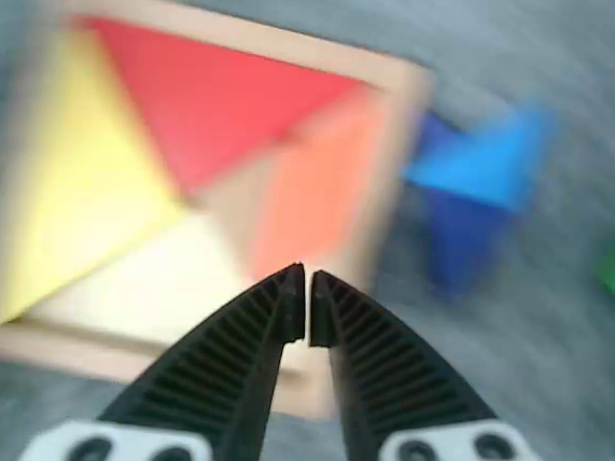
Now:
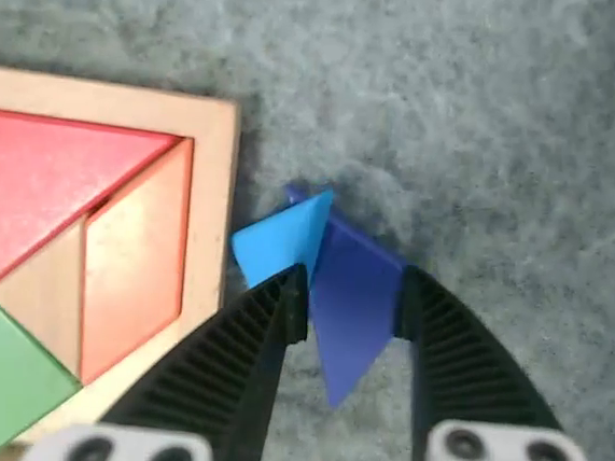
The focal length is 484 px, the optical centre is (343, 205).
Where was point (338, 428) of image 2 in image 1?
[453, 333]
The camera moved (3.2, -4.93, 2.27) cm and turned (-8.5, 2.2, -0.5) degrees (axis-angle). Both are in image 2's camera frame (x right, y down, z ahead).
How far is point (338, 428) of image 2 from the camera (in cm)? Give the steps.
Match in image 1: (453, 333)
Lens distortion: small
Without the rotation = (453, 333) rotated by (8.5, -2.2, 0.5) degrees = (430, 259)
Disparity in y = 259 − 428 = -169 px
Pixels from centre = 259 − 205 = 54 px
Depth = (focal length × move down − pixels from centre × move ahead) / disparity = (484 × (-4.93) − 54 × 2.27) / (-169) = (-2386.12 − 122.58) / (-169) = -2508.7 / (-169) = 14.8 cm
